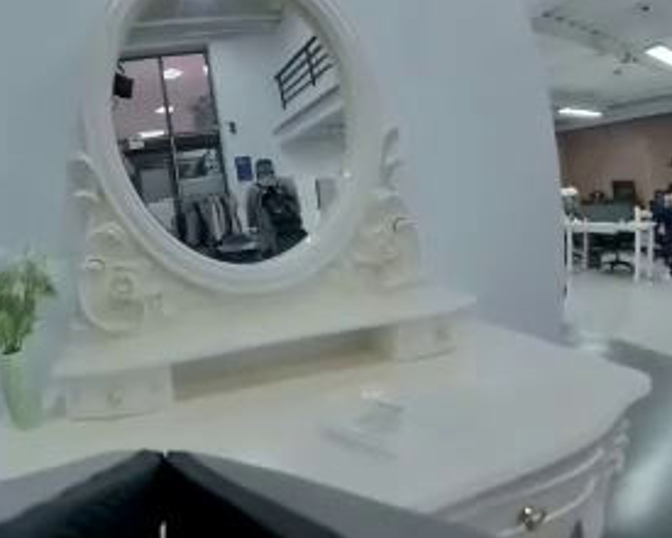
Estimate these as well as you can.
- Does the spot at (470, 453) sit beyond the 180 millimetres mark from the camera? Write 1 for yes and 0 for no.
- 1
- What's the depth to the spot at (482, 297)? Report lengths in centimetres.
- It's roughly 92.6 centimetres from the lens.
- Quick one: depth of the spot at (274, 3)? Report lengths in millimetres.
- That's 673 millimetres.
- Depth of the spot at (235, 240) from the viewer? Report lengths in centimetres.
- Approximately 67.6 centimetres.
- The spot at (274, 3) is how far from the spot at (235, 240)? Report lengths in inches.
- Close to 19.6 inches.
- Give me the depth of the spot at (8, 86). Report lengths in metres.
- About 0.443 metres.
